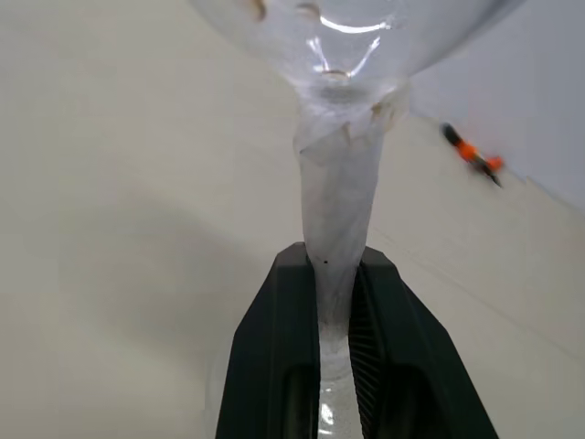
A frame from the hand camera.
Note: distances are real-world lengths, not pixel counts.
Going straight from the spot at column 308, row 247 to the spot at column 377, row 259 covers 0.6 in.
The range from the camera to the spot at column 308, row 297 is 2.6 in.
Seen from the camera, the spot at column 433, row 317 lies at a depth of 2.7 in.
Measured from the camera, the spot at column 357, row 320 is 2.9 in away.
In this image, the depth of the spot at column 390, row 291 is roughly 2.7 in.
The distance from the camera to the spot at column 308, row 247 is 3.0 in.
